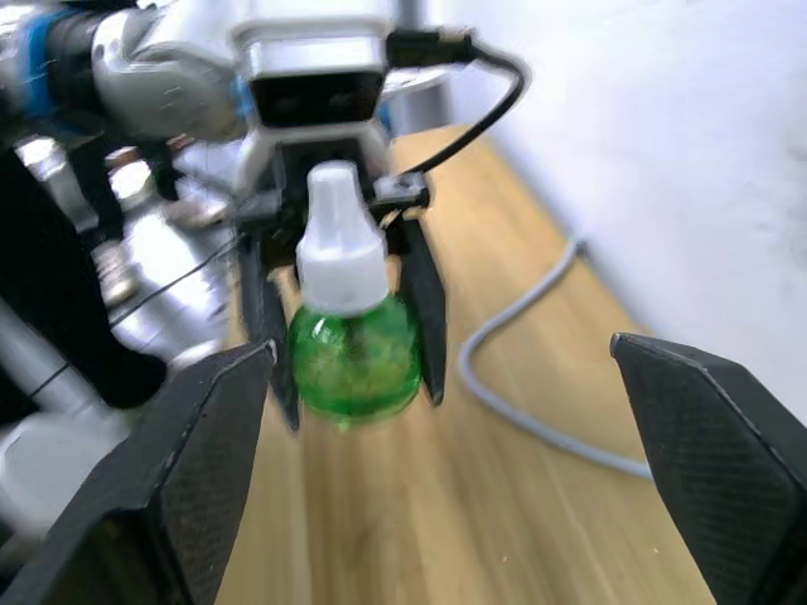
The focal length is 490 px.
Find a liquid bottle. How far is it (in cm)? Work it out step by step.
Location: (351, 333)
Edges: (332, 161), (363, 422)
Apparent size = √((363 - 332)² + (422 - 161)²) = 263 px
True size ≈ 8.0 cm
Depth = focal length × true size / apparent size = 490 × 8.0 / 263 = 14.9 cm
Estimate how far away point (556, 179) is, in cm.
44.2
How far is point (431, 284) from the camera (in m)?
0.178
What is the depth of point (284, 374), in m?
0.159
